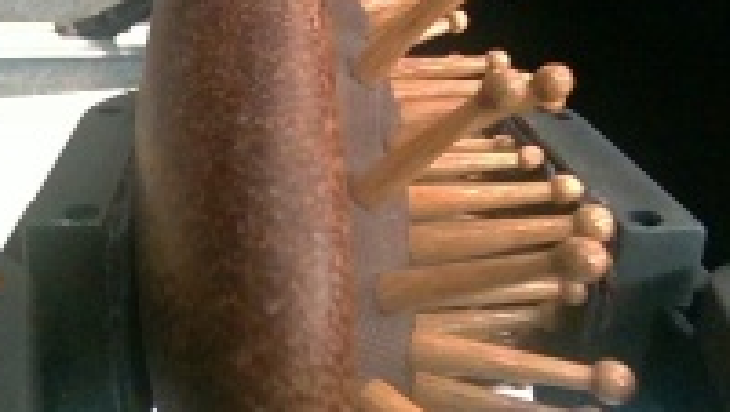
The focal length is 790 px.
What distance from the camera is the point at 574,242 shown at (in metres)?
0.083

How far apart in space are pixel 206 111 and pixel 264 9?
1.1cm

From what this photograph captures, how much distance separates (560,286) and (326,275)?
0.029 metres

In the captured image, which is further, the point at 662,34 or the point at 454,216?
the point at 662,34

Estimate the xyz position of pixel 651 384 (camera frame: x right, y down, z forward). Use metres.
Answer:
(0.029, 0.018, 0.089)

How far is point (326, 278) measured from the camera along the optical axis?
6.6cm

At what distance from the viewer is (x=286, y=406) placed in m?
0.064

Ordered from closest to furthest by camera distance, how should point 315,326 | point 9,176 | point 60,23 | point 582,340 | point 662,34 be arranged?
point 315,326 → point 582,340 → point 9,176 → point 662,34 → point 60,23

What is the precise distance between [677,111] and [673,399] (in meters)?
1.109

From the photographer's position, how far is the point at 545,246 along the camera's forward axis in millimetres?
87

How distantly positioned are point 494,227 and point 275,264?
0.031 metres

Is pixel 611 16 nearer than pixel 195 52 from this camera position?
No

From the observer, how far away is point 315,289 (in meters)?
0.065

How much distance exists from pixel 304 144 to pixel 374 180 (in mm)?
18

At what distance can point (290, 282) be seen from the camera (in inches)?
2.55

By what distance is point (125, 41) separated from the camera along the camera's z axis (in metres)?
1.392

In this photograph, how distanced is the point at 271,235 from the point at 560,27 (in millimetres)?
1191

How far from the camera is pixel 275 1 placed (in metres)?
0.072

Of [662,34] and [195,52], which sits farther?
[662,34]

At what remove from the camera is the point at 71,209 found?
0.077 m

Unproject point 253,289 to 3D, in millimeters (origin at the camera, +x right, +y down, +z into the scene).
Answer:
(-9, 7, 65)

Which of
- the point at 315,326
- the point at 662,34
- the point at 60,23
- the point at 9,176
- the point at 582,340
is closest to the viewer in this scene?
the point at 315,326

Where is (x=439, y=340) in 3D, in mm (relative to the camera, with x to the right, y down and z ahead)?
(7, 14, 86)
